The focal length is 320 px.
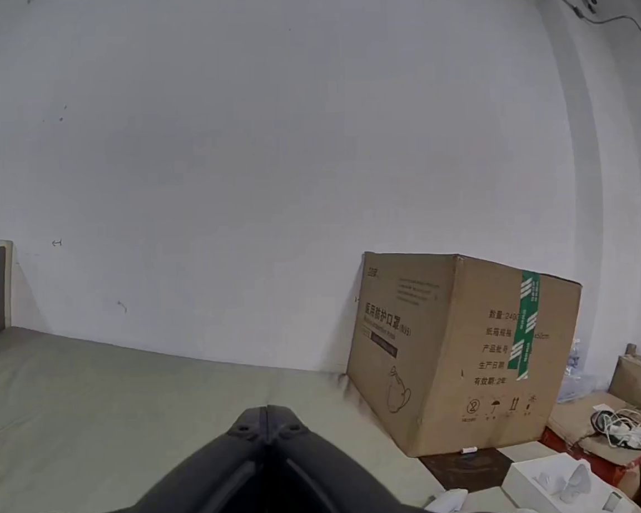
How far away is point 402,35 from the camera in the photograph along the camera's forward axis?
51.44 inches

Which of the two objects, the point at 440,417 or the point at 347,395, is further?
the point at 347,395

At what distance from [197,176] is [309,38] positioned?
31.71 inches

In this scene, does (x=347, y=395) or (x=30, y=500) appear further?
(x=347, y=395)

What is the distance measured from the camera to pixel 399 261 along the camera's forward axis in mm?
968

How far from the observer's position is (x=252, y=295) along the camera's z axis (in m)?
1.172

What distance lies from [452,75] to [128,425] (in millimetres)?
1885

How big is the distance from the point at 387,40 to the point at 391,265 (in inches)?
43.11

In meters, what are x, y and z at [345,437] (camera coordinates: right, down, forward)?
(0.080, 0.460, 0.730)

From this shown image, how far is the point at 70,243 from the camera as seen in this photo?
3.272 ft

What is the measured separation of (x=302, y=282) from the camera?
1216mm

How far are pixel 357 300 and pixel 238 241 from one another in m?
0.527

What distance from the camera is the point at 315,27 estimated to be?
1.216m

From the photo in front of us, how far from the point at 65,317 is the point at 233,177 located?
919mm

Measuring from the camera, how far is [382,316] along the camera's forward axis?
101.6 centimetres

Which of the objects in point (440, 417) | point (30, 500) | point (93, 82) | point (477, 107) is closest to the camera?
point (30, 500)

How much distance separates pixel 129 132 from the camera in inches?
41.35

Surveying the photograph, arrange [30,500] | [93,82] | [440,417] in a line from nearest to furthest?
[30,500], [440,417], [93,82]

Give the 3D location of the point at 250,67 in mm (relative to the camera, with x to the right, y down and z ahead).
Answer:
(-260, -797, 1157)

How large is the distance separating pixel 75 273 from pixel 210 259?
584 millimetres

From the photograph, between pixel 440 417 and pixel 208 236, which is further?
pixel 208 236

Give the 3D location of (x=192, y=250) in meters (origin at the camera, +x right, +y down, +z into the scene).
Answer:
(-0.479, -0.026, 1.117)

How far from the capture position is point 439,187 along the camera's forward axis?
1338 millimetres
